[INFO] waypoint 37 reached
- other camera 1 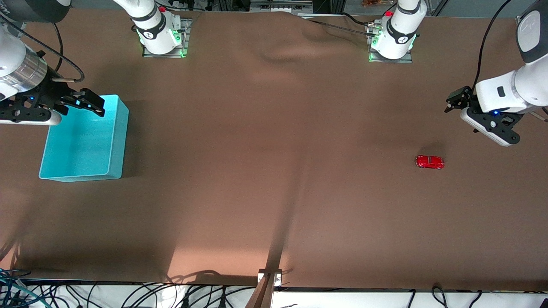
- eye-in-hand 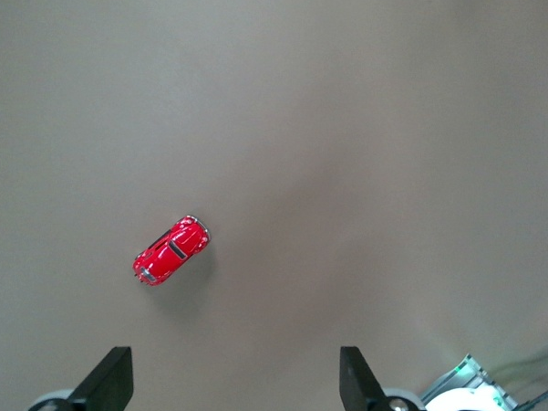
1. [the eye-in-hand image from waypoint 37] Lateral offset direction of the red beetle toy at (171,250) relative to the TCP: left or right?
Left.
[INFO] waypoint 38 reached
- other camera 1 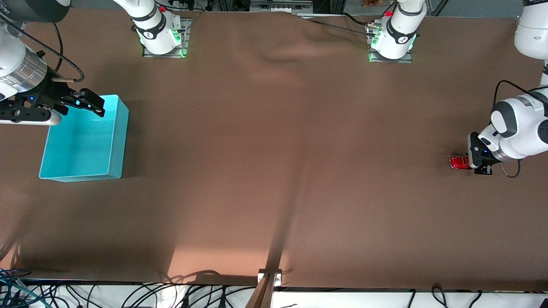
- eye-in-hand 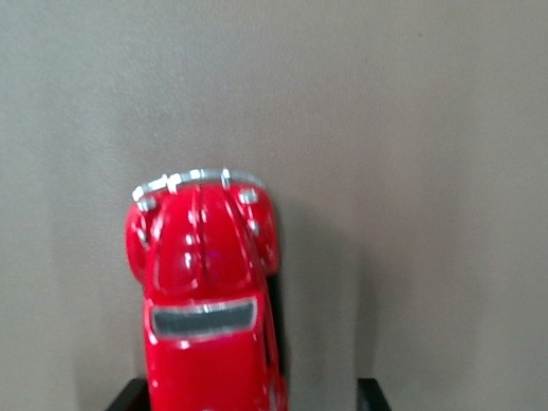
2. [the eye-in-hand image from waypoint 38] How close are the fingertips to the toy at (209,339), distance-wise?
58 mm.
